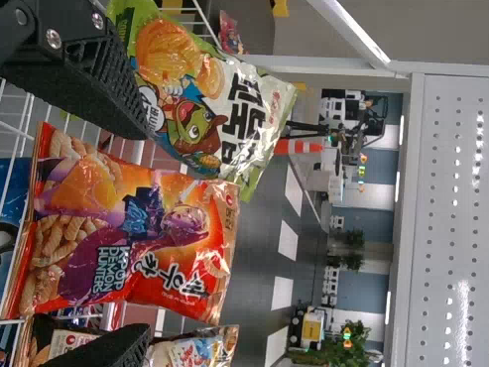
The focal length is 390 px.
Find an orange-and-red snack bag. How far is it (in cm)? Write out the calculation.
Location: (117, 229)
Edges: (25, 220), (232, 257)
Span in the image = sqrt((232 - 25)^2 + (257 - 220)^2) = 210 px
Physical span ≈ 20.5 cm
Depth = focal length * physical span / span in the image = 390 * 20.5 / 210 = 38.1 cm
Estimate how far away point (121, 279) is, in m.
0.391
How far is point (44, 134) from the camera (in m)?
0.344
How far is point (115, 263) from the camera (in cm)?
38.0
